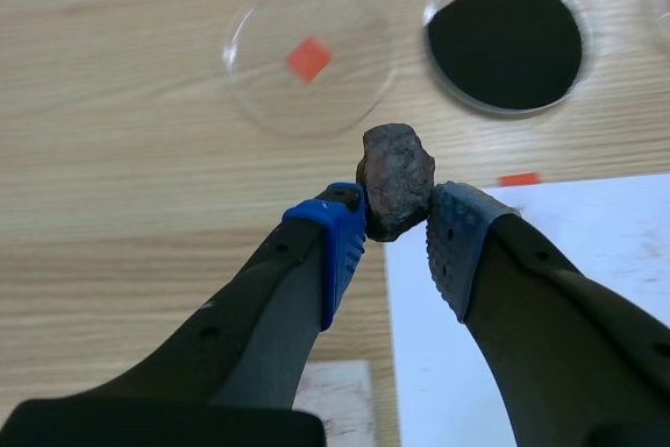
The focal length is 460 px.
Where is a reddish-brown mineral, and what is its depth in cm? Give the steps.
Location: (396, 182)
Edge pixels: (357, 182), (433, 182)
Size in the image = 433 − 357 = 76 px
Physical size ≈ 2.3 cm
Depth = focal length × physical size / size in the image = 460 × 2.3 / 76 = 13.9 cm
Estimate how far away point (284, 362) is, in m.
0.095
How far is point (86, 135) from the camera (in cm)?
24.4
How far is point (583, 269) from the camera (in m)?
0.213
